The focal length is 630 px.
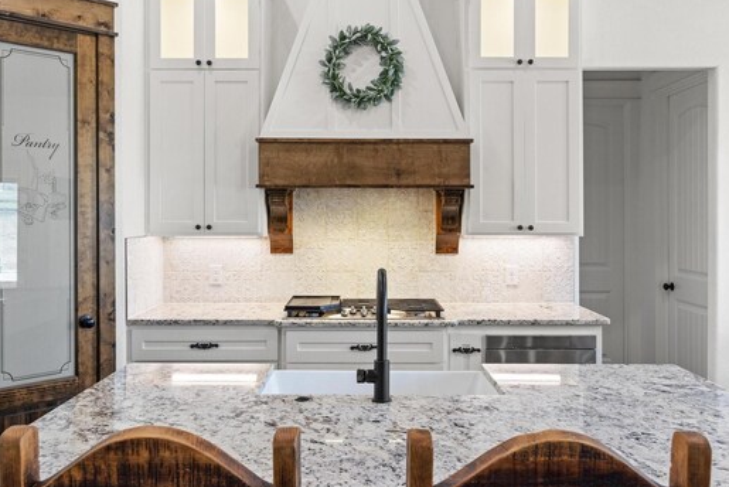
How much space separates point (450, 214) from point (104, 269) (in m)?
1.94

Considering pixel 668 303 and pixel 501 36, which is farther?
pixel 668 303

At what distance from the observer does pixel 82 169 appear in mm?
3189

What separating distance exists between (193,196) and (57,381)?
1213 millimetres

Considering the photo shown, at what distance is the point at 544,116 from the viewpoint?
11.8 feet

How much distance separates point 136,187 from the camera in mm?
3552

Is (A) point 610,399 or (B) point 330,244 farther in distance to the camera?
(B) point 330,244

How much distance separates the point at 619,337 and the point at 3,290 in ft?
14.6

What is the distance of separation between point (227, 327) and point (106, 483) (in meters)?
2.71

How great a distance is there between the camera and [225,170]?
3650 millimetres

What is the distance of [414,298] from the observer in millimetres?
3986

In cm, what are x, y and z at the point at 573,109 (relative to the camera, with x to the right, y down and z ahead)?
(120, -77, 360)

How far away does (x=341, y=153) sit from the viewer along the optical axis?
3.54 metres

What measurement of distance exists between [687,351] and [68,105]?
13.8ft

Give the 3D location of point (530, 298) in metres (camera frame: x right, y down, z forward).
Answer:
(1.04, 0.34, 3.98)

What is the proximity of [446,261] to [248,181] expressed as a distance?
4.37 ft

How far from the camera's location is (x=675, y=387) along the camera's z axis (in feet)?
6.13

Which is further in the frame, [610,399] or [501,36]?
[501,36]

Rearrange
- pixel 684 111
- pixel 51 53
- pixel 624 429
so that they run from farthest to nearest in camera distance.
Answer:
pixel 684 111 → pixel 51 53 → pixel 624 429

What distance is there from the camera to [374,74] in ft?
11.6

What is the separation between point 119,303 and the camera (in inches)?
134

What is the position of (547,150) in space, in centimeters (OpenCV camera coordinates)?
(105, -54, 362)

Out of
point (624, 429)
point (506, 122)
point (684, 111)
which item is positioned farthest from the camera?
point (684, 111)
